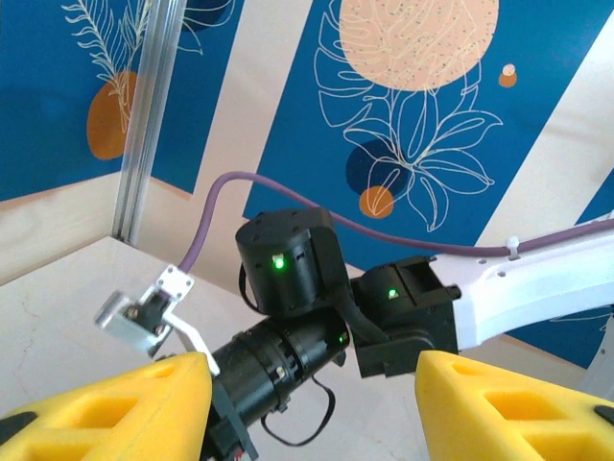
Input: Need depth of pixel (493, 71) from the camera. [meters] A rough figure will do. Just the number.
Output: 0.58
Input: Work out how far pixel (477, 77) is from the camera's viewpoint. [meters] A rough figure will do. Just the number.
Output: 0.59
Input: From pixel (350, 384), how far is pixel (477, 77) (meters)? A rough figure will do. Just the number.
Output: 0.53
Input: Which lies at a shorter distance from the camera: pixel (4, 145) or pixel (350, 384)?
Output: pixel (4, 145)
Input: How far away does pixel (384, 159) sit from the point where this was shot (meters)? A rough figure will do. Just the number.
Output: 0.66
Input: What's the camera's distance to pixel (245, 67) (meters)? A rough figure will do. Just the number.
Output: 0.66
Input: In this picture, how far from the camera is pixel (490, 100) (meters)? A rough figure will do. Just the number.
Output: 0.59
